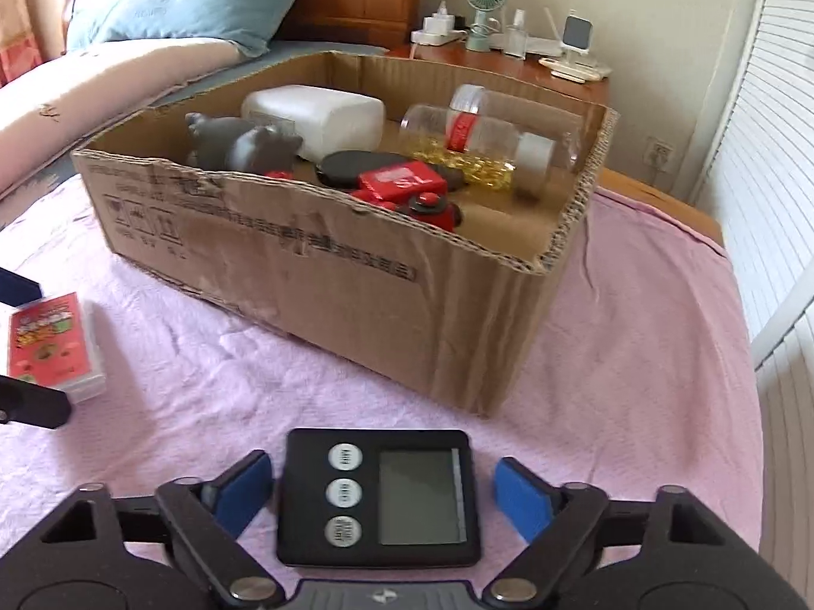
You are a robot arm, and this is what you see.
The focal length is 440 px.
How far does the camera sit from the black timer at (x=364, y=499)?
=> Around 14.3 cm
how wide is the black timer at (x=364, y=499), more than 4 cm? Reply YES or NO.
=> YES
